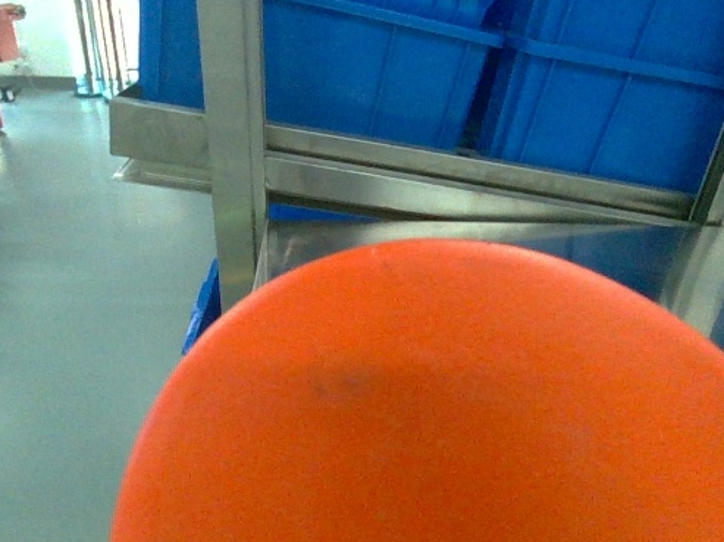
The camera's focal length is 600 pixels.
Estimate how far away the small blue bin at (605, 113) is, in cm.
75.6
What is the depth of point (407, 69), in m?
0.788
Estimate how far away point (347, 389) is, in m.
0.068
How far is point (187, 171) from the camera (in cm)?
75.2
